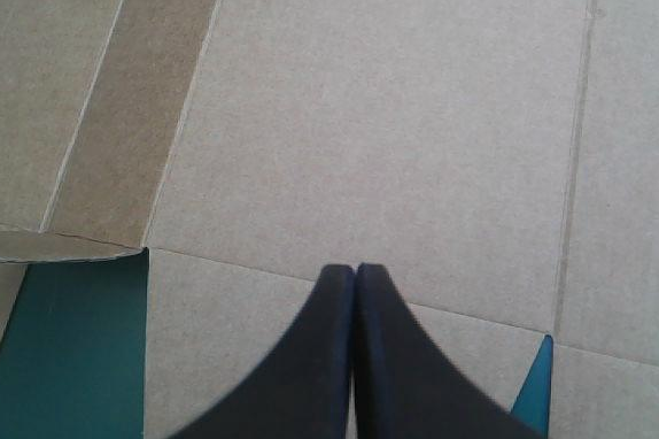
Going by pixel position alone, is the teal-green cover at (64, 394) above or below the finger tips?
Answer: below
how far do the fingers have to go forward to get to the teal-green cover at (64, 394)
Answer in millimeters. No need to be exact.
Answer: 106
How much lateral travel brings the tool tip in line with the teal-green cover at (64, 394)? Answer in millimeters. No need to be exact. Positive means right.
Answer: -133
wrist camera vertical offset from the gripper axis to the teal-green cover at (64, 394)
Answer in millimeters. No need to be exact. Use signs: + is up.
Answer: -125
